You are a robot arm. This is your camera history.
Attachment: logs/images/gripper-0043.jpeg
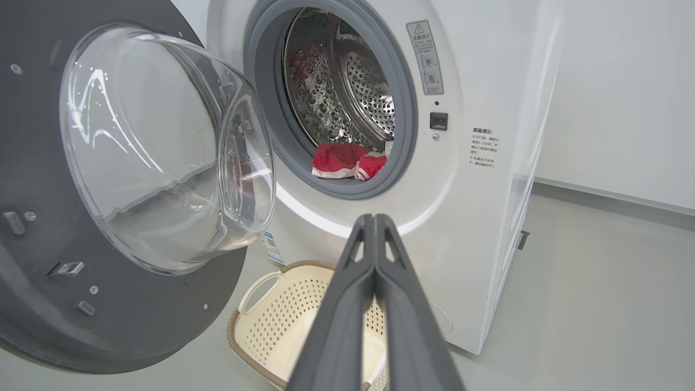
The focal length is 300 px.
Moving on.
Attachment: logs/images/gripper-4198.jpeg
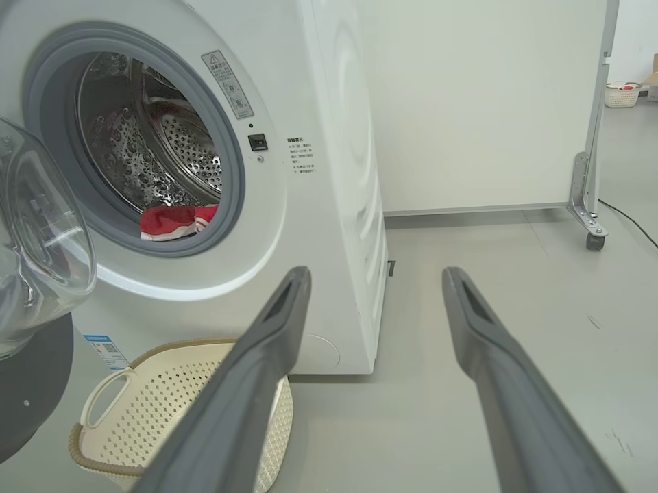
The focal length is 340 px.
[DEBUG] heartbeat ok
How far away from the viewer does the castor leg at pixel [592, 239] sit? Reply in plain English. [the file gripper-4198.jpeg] As far as I can tell, the castor leg at pixel [592, 239] is 80.0 cm from the camera.
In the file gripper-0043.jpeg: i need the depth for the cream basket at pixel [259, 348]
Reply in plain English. Along the camera's viewing axis, the cream basket at pixel [259, 348] is 54.6 cm out.
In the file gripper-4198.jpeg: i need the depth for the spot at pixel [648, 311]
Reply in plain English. The spot at pixel [648, 311] appears at a camera distance of 59.1 cm.
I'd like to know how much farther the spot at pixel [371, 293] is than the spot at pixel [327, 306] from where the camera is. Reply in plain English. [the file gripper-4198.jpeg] Measured from the camera, the spot at pixel [371, 293] sits behind the spot at pixel [327, 306] by 9.4 cm.
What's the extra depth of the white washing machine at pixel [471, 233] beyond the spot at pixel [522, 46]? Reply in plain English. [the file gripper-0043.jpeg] The difference in camera distance, the white washing machine at pixel [471, 233] minus the spot at pixel [522, 46], is 11.4 cm.
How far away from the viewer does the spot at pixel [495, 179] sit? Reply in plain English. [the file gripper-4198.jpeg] The estimated depth of the spot at pixel [495, 179] from the camera is 92.4 cm.
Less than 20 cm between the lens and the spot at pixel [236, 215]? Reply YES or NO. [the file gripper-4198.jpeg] NO
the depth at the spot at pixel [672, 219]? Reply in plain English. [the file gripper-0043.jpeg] The spot at pixel [672, 219] has a depth from the camera of 74.6 cm.
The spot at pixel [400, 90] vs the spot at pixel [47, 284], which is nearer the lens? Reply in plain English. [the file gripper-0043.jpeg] Of the spot at pixel [400, 90] and the spot at pixel [47, 284], the lower depth value goes to the spot at pixel [47, 284].
